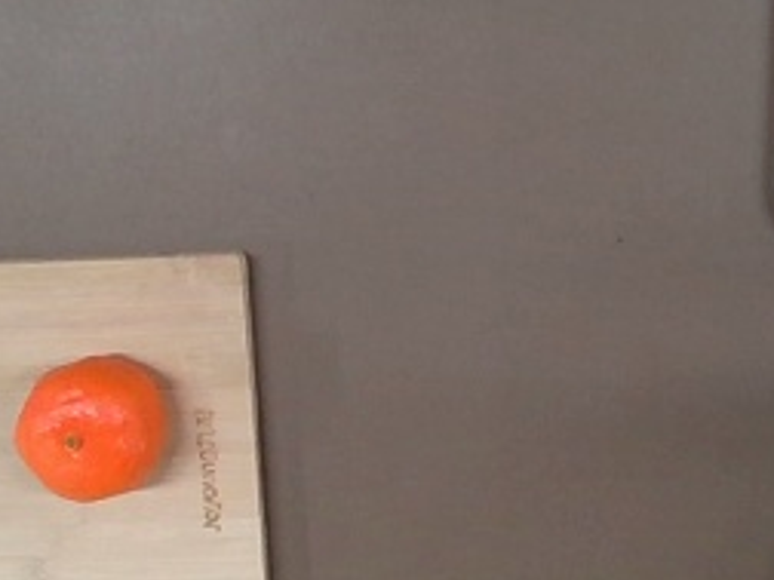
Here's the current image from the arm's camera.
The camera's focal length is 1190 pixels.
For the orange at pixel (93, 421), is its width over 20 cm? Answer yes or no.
No.
